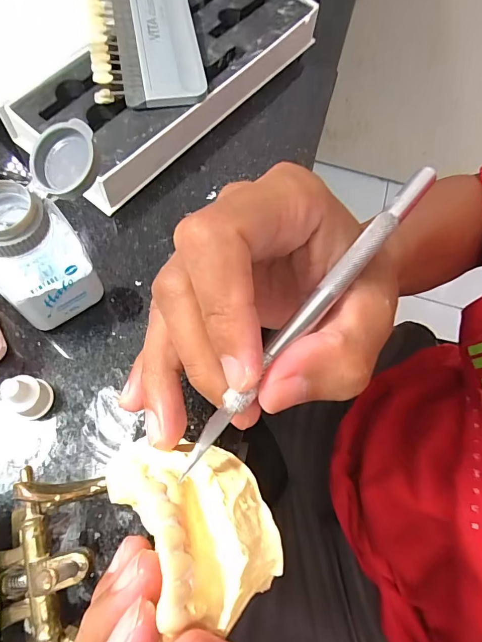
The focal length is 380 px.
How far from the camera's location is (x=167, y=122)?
226 millimetres

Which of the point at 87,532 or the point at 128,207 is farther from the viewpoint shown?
the point at 128,207

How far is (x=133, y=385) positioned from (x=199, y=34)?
251 millimetres

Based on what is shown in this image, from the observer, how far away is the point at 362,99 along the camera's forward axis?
111.1 centimetres

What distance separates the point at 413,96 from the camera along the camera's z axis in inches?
45.86

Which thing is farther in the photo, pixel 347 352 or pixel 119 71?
pixel 119 71

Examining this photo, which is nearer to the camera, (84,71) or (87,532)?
(87,532)

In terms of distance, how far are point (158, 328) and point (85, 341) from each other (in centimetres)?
8.4

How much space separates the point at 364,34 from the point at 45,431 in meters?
1.112

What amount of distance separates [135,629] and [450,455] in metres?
0.307

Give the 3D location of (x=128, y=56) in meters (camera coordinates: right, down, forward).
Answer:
(-0.071, -0.163, 0.237)

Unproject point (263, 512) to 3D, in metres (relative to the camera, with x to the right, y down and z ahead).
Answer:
(0.006, 0.056, 0.111)

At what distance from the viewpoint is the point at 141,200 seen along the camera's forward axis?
232 mm

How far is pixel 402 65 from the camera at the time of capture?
107.7 cm

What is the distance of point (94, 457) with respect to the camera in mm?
173

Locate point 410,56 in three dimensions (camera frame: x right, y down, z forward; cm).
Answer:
(42.5, -67.8, 106.4)

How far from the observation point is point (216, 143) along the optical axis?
0.257 m

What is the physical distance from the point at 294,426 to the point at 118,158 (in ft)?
1.150

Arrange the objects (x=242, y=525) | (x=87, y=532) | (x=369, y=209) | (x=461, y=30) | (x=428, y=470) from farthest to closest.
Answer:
(x=369, y=209) → (x=461, y=30) → (x=428, y=470) → (x=87, y=532) → (x=242, y=525)

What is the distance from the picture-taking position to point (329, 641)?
0.365 m

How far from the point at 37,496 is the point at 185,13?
0.986ft

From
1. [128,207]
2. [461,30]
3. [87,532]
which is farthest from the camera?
[461,30]

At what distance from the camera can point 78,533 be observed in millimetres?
160
